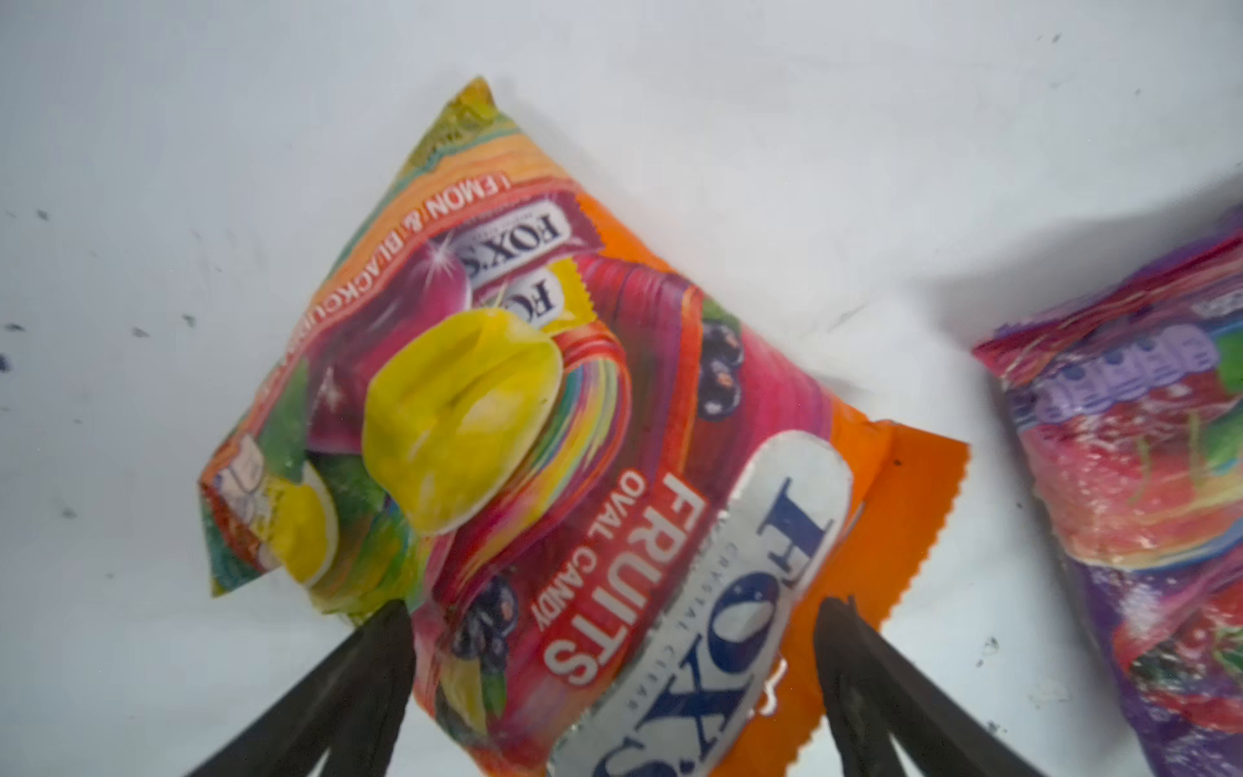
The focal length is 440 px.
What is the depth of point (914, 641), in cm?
13.3
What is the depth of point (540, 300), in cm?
8.7
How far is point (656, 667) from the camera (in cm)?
8.6
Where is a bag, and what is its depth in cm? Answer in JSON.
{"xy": [524, 446], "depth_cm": 8.1}
